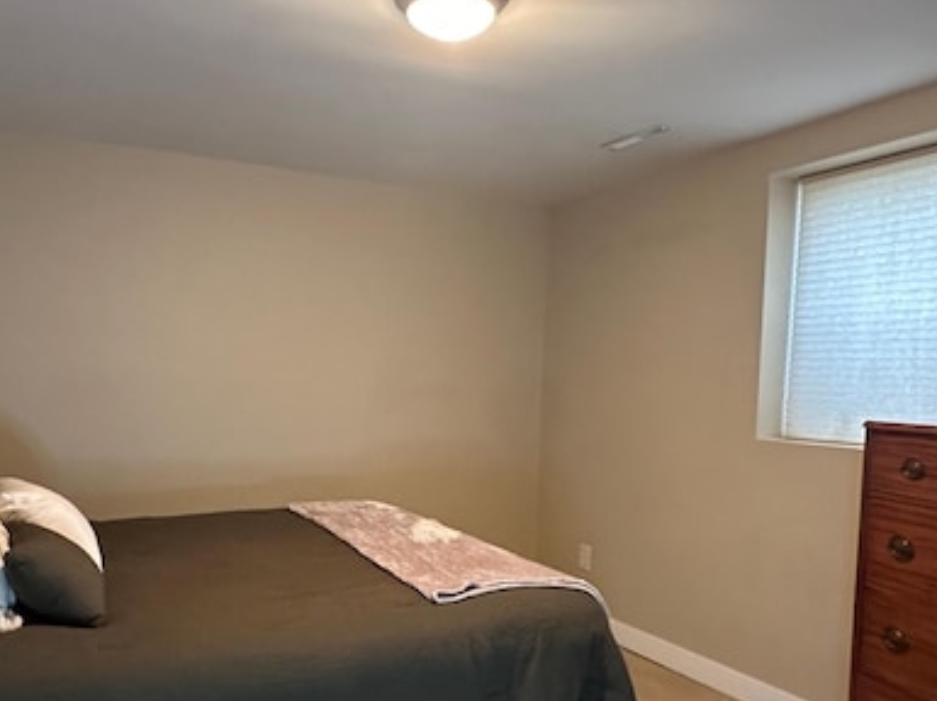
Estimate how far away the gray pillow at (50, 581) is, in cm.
180.2
